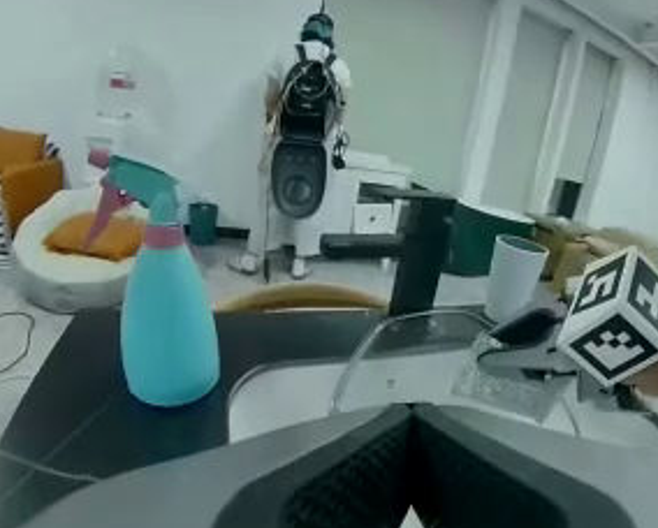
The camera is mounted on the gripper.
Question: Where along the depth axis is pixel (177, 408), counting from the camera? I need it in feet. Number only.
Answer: 1.0

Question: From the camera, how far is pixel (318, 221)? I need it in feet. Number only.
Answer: 7.8

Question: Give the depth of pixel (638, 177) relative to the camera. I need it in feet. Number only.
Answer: 11.0

